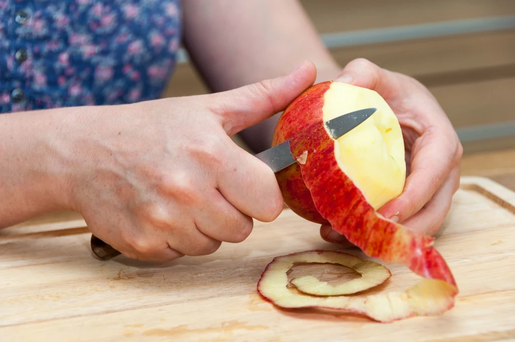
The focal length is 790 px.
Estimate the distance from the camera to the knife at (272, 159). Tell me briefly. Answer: About 43.8 cm.
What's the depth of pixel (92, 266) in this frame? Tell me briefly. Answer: 47.6 cm, roughly.
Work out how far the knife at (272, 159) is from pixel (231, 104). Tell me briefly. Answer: Best guess: 3.9 cm.
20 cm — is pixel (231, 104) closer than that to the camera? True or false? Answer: False.
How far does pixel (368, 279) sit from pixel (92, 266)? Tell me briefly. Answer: I get 16.8 cm.
